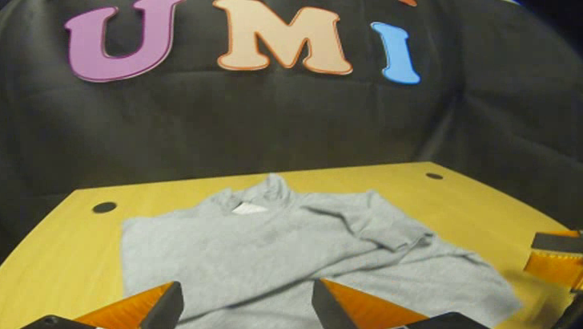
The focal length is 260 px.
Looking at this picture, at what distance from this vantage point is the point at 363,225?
38.7 centimetres

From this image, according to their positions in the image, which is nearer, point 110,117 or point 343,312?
point 343,312

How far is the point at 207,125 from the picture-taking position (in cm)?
57.3

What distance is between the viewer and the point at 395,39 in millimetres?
625

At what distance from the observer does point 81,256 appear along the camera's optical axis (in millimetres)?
266

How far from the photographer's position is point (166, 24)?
43.9 cm

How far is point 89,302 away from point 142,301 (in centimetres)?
22.0

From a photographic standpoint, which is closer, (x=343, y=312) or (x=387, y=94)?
(x=343, y=312)

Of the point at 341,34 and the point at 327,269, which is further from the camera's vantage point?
the point at 341,34

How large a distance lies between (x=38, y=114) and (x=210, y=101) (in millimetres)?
461

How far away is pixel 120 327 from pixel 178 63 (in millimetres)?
579

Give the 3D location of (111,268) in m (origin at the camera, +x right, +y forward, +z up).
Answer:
(-0.240, 0.256, -0.156)

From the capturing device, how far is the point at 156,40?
0.444 metres

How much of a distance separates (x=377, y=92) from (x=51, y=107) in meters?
0.838

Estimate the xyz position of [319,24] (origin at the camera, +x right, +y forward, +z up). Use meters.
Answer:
(0.088, 0.570, 0.410)

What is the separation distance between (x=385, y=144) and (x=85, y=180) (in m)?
0.812

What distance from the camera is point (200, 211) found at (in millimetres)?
402

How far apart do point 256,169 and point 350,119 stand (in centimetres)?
28.4

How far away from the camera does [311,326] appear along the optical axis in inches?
7.39

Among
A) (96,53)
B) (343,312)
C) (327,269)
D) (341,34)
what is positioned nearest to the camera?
(343,312)

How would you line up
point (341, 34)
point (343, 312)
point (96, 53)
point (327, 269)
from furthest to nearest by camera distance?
1. point (341, 34)
2. point (96, 53)
3. point (327, 269)
4. point (343, 312)

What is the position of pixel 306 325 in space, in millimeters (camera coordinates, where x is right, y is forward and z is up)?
(20, 189, -162)

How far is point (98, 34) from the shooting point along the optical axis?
1.237ft
